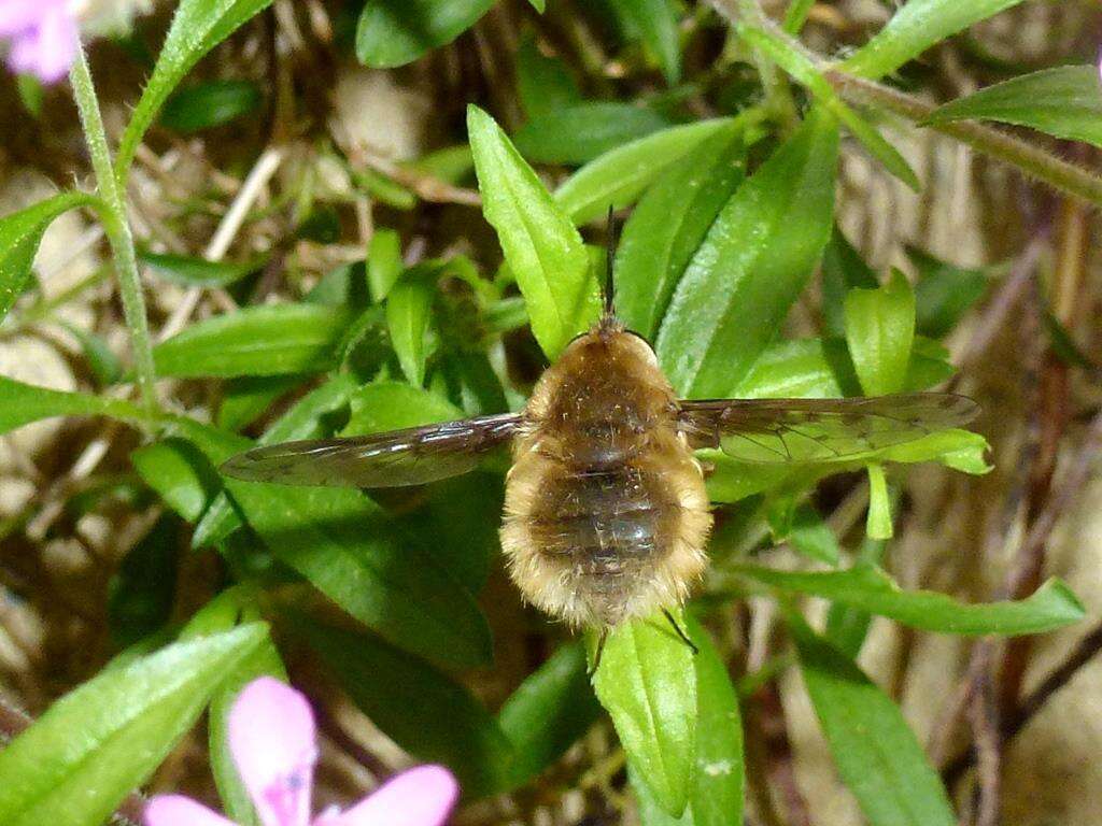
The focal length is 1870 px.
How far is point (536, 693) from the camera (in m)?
0.08
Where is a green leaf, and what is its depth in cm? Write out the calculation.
Pixel: (929, 604)
Edges: (737, 568), (1082, 617)
Apparent size = √((1082 - 737)² + (617 - 568)²) = 348 px
Physical size ≈ 1.4 cm
Depth = focal length · physical size / apparent size = 1870 · 1.4 / 348 = 7.5 cm
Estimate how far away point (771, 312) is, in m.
0.07
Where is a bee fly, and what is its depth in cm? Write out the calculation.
Pixel: (612, 471)
Edges: (227, 471), (976, 411)
Apparent size = √((976 - 227)² + (471 - 411)²) = 751 px
Physical size ≈ 2.5 cm
Depth = focal length · physical size / apparent size = 1870 · 2.5 / 751 = 6.2 cm
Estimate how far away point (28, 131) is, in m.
0.10
